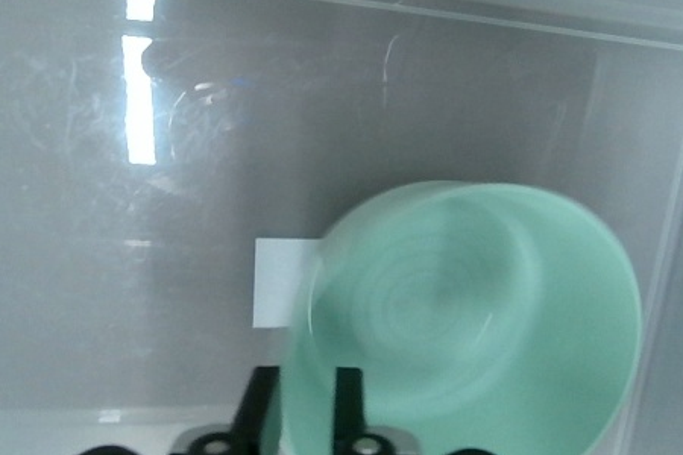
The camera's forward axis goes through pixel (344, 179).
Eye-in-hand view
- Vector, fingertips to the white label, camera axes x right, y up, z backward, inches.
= (-0.5, 1.0, -1.8)
